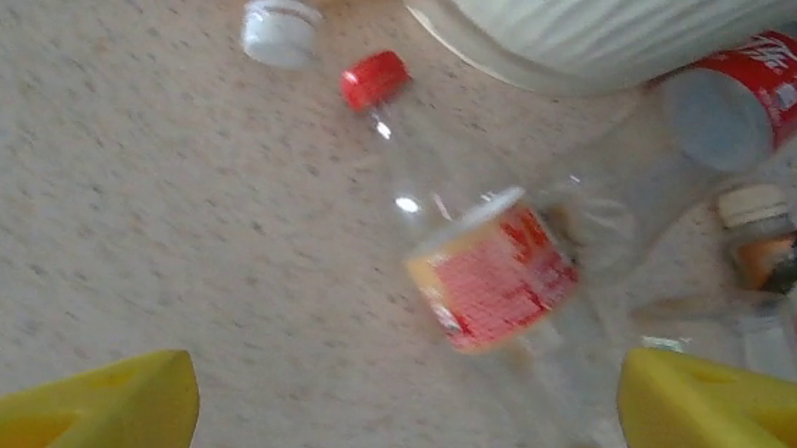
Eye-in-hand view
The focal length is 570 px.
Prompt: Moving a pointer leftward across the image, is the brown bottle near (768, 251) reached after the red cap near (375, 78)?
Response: no

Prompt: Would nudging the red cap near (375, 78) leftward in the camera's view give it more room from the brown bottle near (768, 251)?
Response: yes

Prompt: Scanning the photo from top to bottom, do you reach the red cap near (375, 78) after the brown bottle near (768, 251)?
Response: no

